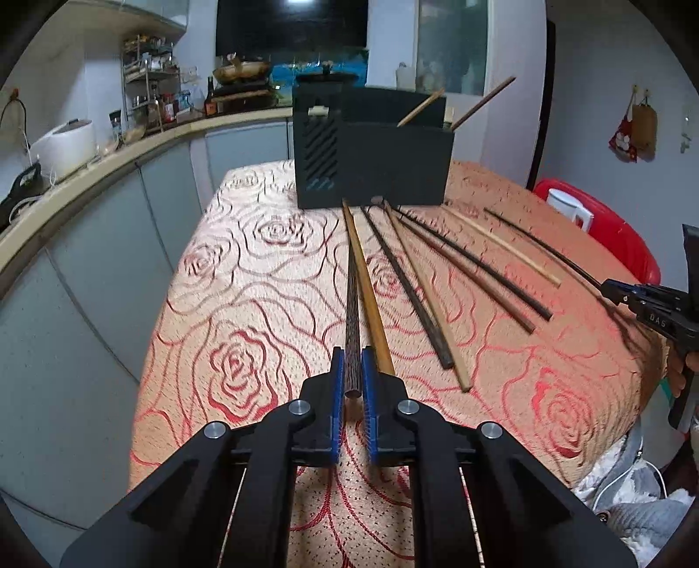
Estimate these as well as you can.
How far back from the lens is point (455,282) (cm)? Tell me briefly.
The depth of point (455,282) is 23.3 cm.
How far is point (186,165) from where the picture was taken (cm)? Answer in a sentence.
Relative to the camera, point (186,165) sits at a depth of 91.5 cm.
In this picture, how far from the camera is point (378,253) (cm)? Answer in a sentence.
From the look of it, point (378,253) is 26.5 cm from the camera.
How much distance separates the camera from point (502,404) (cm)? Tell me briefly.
The camera sees point (502,404) at a depth of 14.1 cm.
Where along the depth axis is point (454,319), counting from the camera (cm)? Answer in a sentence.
The distance between the camera and point (454,319) comes out to 19.8 cm.
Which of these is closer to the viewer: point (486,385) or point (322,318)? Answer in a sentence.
Of the two, point (486,385) and point (322,318), the one nearest the camera is point (486,385).
